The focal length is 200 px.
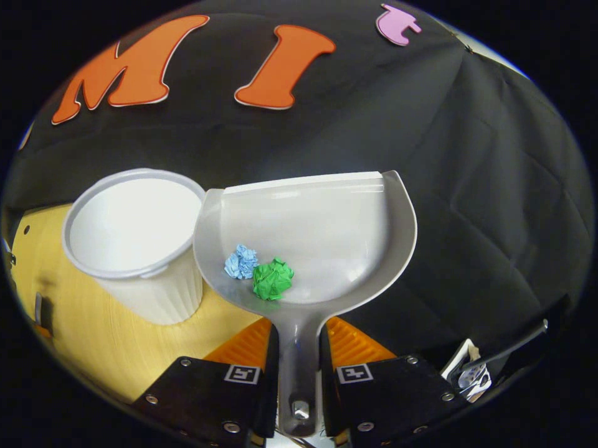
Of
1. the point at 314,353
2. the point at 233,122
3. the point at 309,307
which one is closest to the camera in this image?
the point at 314,353

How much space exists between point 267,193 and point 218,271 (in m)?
0.092

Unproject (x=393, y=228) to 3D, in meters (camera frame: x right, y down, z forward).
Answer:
(0.082, 0.004, 0.158)

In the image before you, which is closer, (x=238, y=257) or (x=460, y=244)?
(x=238, y=257)

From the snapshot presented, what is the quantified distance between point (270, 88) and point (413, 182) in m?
0.426

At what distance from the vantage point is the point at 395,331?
21.97 inches

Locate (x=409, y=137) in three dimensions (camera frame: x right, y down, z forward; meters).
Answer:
(0.275, -0.243, 0.397)

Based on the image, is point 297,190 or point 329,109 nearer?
point 297,190

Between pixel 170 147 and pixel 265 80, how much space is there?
259mm

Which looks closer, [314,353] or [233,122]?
[314,353]

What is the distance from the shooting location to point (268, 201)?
0.604 feet

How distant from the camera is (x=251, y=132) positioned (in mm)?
401

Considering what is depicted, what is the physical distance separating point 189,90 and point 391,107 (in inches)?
17.47

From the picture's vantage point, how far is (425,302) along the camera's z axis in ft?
1.671

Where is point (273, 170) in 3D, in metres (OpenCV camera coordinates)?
(-0.065, -0.154, 0.490)

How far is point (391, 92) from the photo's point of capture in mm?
340

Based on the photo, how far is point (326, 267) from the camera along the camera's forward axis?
0.527ft

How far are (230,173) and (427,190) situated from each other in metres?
0.519

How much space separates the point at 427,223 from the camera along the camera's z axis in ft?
1.568

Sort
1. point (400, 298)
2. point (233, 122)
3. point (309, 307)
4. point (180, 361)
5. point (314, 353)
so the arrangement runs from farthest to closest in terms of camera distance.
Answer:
1. point (400, 298)
2. point (233, 122)
3. point (309, 307)
4. point (314, 353)
5. point (180, 361)

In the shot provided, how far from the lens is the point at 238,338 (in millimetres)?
96

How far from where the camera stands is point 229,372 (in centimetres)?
5.8

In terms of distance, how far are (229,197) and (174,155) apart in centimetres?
31.3
